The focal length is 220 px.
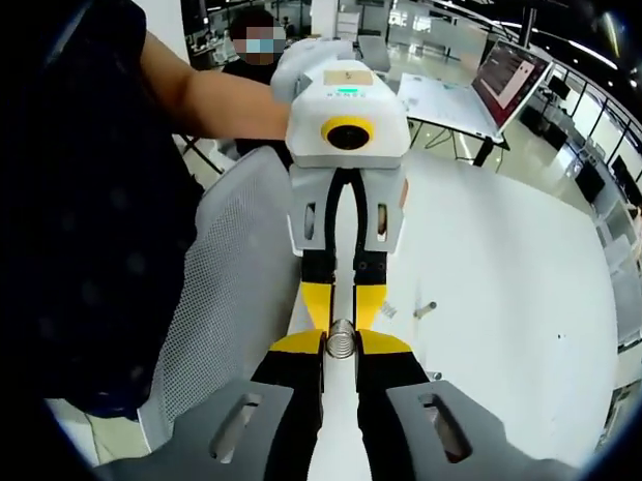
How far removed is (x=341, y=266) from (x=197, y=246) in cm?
22.4

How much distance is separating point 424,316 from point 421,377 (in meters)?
0.28

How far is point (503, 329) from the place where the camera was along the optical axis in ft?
0.89

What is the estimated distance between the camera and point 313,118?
0.323ft

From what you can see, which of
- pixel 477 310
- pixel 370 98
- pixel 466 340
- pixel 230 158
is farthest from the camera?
pixel 230 158

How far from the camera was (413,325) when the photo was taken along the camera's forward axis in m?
0.30

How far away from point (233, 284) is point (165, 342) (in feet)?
0.40

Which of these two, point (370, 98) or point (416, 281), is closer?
point (370, 98)

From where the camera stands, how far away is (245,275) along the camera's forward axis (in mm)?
287

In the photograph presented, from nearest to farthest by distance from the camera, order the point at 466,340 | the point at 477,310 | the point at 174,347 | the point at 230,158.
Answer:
the point at 174,347
the point at 466,340
the point at 477,310
the point at 230,158

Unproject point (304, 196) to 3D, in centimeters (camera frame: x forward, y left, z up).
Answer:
(15.1, 1.1, 3.1)

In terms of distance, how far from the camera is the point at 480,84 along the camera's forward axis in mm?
393

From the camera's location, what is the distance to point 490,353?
0.25m

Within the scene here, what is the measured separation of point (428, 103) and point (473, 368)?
1.853 feet

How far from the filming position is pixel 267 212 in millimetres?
321

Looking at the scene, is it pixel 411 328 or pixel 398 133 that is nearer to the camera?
pixel 398 133

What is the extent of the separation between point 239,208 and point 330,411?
306mm

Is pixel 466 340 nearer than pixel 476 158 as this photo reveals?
Yes

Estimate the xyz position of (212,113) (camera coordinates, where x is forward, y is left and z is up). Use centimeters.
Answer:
(21.7, 13.8, 15.8)

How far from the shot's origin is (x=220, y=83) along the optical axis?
202 mm

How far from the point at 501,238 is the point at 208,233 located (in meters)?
0.56

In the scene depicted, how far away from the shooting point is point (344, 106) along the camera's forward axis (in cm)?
9.0

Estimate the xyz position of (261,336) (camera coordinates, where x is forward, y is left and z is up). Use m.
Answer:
(0.297, 0.090, -0.143)
